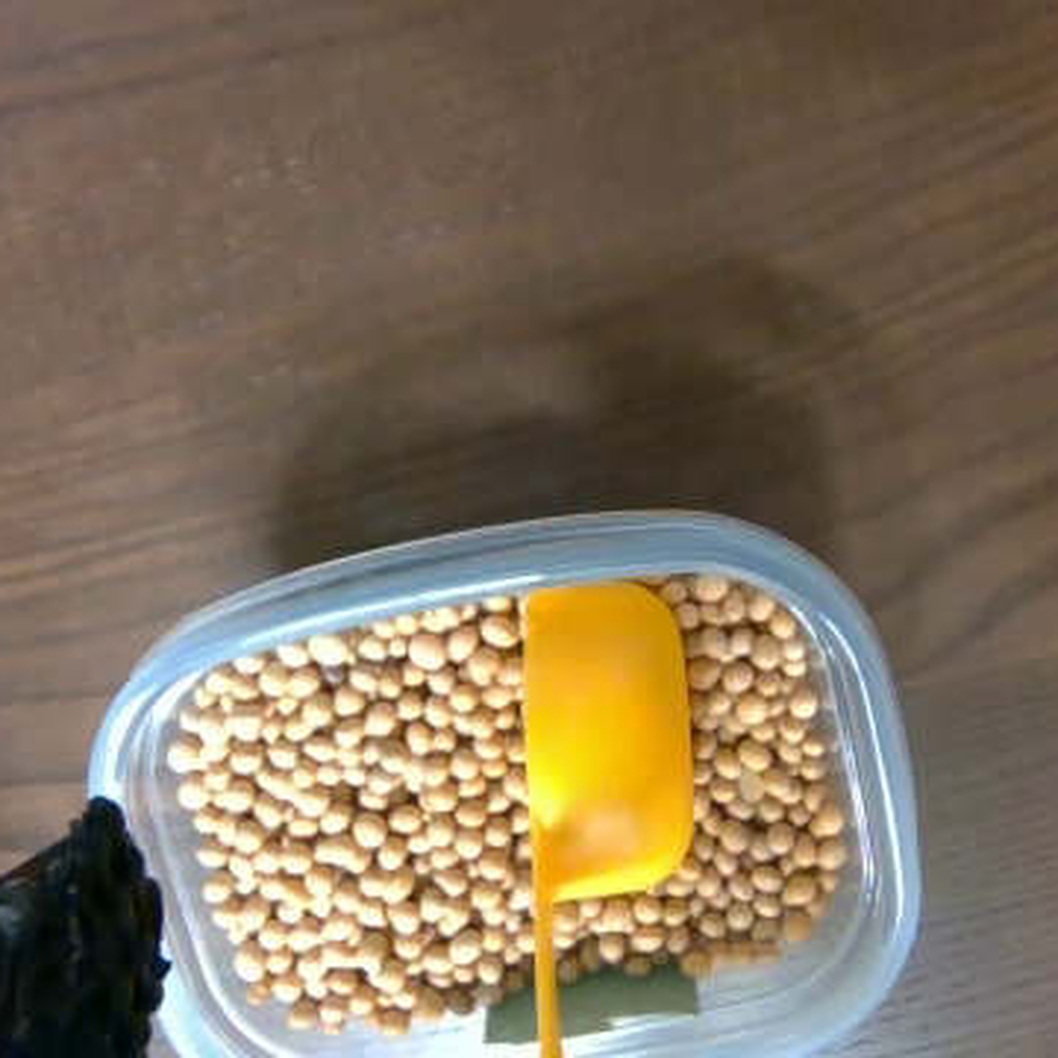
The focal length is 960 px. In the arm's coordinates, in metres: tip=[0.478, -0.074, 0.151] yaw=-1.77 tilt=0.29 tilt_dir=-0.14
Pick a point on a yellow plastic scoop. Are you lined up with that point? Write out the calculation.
Yellow plastic scoop: pixel (603, 662)
Spot straight below the gripper: (601, 639)
Offset right in the picture ≈ 0.001 m
Offset up in the picture ≈ -0.005 m
Picture right, in the arm's axes = (cos(yaw), sin(yaw)) = (cos(-1.77), sin(-1.77)) = (-0.198, -0.980)
Picture up, in the arm's axes = (-sin(yaw), cos(yaw)) = (0.980, -0.198)
Move = offset right × picture right + offset up × picture up = 0.001 × (-0.198, -0.980) + (-0.005) × (0.980, -0.198) = (-0.005, 0.000) m
Target = tip + move = (0.478, -0.074) + (-0.005, 0.000) = (0.473, -0.074) m
Length of the move = √((-0.005)² + 0.000²) = 0.005 m
Lined up (within 0.02 m)? 0.005 < 0.02, so yes
